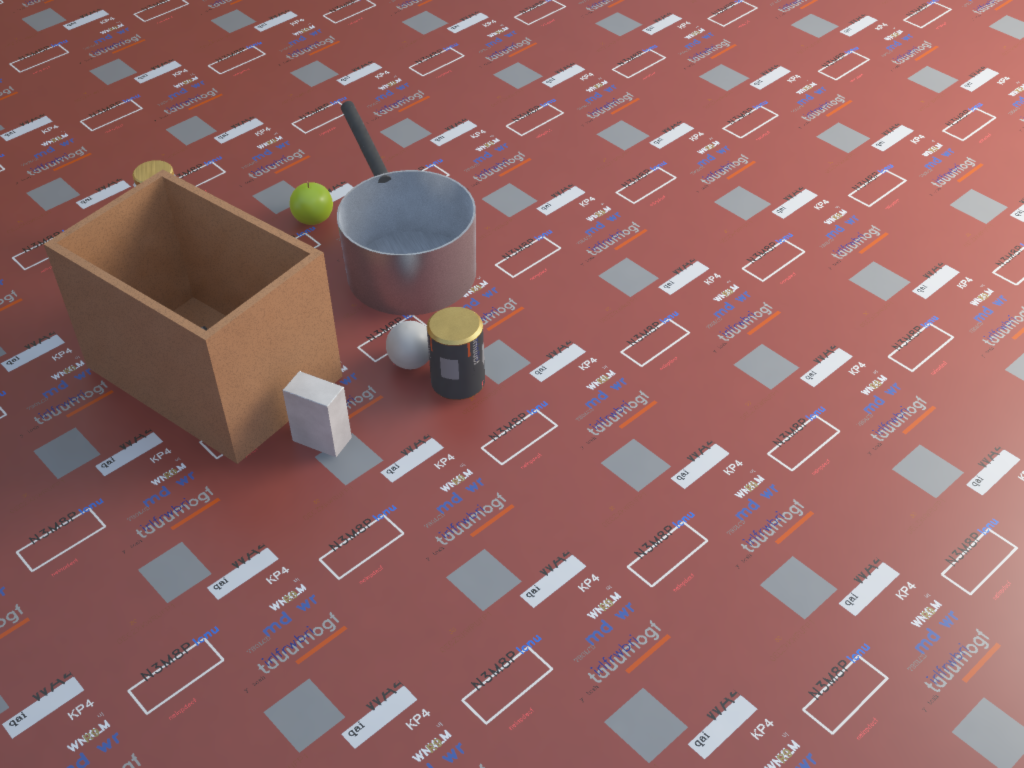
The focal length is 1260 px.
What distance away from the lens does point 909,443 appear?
5.370 ft

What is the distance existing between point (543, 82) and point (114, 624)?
125.9cm

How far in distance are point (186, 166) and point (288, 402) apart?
0.678 metres

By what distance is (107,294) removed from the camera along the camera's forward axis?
1570 millimetres

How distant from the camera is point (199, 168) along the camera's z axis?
208.8cm

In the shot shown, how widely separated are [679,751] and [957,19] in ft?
5.443

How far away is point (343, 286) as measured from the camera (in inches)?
73.71

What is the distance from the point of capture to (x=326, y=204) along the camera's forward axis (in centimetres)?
194.6

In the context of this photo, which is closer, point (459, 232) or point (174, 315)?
point (174, 315)

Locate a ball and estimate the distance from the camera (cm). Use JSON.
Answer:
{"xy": [408, 345], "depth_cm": 169.9}

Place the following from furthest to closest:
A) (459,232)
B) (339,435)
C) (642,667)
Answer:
1. (459,232)
2. (339,435)
3. (642,667)

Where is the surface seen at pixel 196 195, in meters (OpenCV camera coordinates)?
(-0.420, -0.251, 1.674)

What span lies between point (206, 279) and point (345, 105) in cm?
37.1

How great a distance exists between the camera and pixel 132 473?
5.311ft

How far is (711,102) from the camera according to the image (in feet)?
7.239

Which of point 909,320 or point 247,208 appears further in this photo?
point 247,208

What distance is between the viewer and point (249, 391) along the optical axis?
158.2 cm

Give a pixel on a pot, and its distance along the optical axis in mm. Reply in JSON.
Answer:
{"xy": [406, 228], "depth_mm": 1951}

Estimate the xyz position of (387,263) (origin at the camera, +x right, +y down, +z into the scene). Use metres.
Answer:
(-0.174, -0.168, 1.756)
